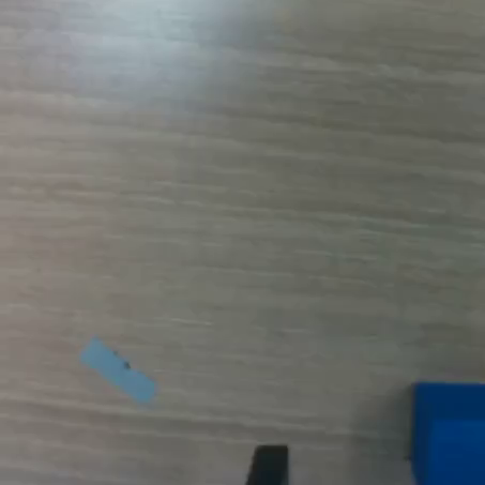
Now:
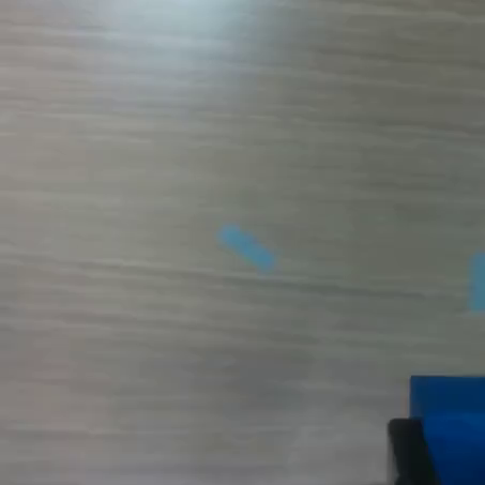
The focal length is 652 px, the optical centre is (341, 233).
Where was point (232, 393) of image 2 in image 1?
out of view
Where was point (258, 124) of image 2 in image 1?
[140, 208]
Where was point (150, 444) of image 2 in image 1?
out of view
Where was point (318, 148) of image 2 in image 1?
[221, 240]
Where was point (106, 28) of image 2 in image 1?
out of view
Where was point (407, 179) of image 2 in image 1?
[340, 282]
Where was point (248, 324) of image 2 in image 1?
[127, 475]
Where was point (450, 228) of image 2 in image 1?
[398, 348]
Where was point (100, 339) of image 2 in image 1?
out of view
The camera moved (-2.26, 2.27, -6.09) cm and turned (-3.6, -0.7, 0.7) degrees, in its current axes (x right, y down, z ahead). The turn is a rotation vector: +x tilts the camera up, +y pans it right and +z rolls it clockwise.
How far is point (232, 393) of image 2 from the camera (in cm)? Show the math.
Same point in image 1: out of view, so can't triangulate
Depth by eye ≈ 26.4 cm
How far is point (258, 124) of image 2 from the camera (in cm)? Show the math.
Same point in image 1: (140, 208)
Lens distortion: small
With the camera's turn undone = (140, 208) rotated by (3.6, 0.7, -0.7) degrees = (147, 169)
Parallax in x = 147 - 258 = -111 px
Pixels from centre = 147 - 341 = -194 px
Depth = (focal length · move right - pixels from centre · move ahead) / parallax = (652 · (-2.26) - (-194) · (-6.09)) / (-111) = (-1473.52 - 1181.46) / (-111) = -2654.98 / (-111) = 23.9 cm
